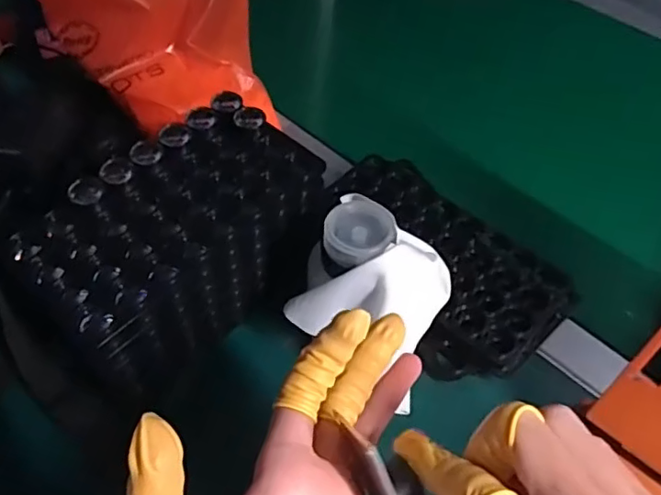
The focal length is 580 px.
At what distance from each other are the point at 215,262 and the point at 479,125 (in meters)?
0.579

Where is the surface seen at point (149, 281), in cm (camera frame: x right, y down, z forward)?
(-11.1, 2.1, 34.7)

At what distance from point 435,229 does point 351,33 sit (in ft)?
2.249

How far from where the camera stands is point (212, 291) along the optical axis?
383mm

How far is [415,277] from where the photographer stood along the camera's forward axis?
0.357 metres

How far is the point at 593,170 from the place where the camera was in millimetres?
753

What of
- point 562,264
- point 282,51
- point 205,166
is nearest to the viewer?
point 205,166

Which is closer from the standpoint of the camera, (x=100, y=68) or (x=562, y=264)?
(x=100, y=68)

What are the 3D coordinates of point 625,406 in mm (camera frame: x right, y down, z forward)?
(173, 94, 355)

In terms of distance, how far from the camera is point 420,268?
35.4cm

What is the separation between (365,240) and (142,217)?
0.455 feet

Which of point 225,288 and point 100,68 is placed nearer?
point 225,288

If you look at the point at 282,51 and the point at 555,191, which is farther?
the point at 282,51

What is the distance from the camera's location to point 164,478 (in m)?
0.174

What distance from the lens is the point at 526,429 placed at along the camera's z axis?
20.5 centimetres

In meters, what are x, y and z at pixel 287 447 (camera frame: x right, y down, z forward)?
(-0.017, 0.077, 0.221)

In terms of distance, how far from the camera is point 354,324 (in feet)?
0.766

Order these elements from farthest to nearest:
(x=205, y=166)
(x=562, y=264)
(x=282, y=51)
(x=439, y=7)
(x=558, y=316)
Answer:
(x=282, y=51) → (x=439, y=7) → (x=562, y=264) → (x=558, y=316) → (x=205, y=166)

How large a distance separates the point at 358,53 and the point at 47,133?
70.6cm

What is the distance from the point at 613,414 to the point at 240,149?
0.287 meters

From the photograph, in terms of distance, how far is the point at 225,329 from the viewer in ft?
1.398

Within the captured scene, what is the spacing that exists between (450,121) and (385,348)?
2.171 ft

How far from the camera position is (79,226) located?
0.350 metres
